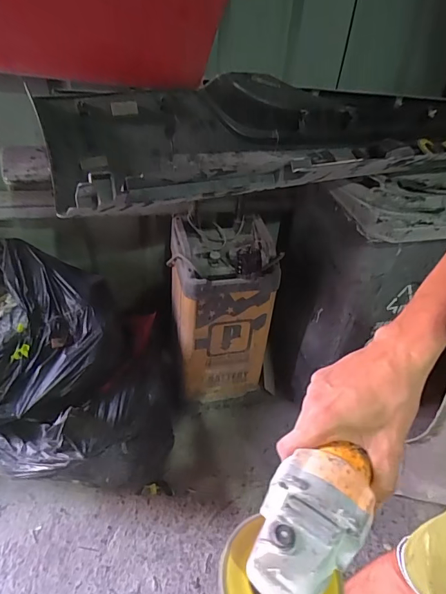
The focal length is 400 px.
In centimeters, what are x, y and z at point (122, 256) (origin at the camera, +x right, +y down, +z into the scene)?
(-36.3, -14.8, 146.2)

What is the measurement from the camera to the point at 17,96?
105.7 centimetres

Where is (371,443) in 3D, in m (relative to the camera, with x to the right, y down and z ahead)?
(0.115, 0.113, 0.312)

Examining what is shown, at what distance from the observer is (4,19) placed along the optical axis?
3.132 ft

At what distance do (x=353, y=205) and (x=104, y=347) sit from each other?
0.79 meters

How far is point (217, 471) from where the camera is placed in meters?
1.35

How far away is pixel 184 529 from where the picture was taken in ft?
3.90

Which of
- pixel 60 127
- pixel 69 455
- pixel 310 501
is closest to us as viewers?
pixel 310 501

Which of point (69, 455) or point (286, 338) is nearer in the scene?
point (69, 455)

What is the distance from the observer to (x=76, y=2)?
967mm

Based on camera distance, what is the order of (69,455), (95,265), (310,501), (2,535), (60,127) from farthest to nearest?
(95,265) → (2,535) → (69,455) → (60,127) → (310,501)

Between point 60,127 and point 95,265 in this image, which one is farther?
point 95,265

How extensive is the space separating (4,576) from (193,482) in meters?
0.56

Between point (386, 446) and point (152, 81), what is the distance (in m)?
1.38

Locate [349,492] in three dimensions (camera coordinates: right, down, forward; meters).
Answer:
(0.089, 0.138, 0.284)

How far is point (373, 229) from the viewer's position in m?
0.93

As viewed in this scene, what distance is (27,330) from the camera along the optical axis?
1.10 metres

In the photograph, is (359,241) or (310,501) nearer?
(310,501)

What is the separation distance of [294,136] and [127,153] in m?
0.39

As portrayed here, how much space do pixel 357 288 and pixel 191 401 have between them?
0.78 m

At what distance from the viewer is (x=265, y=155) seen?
36.40 inches

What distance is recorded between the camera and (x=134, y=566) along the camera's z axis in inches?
43.62

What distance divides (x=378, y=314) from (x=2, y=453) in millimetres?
1103
